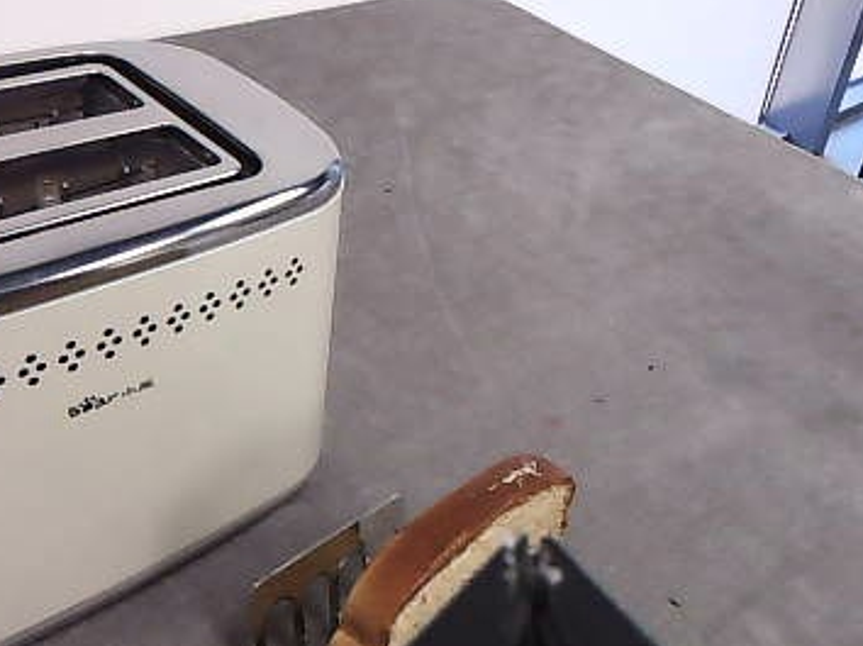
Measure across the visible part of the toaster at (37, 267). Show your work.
Physical size ~ 23.5 cm
Edges: (37, 54), (37, 635)
Size in pixels = 635 - 54 = 581 px
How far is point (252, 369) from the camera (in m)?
0.442
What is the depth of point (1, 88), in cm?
43.7
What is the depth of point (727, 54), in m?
1.623
